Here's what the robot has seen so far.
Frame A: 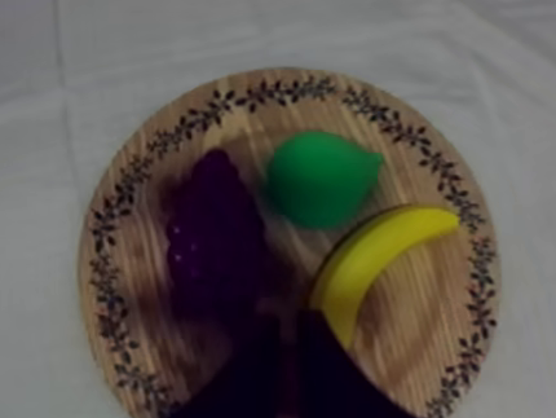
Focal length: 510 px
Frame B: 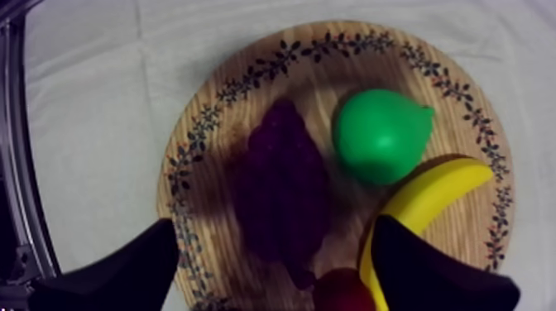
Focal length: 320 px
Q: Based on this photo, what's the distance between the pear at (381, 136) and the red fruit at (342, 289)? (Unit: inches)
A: 4.4
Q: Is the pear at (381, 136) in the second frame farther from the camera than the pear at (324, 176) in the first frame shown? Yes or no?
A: no
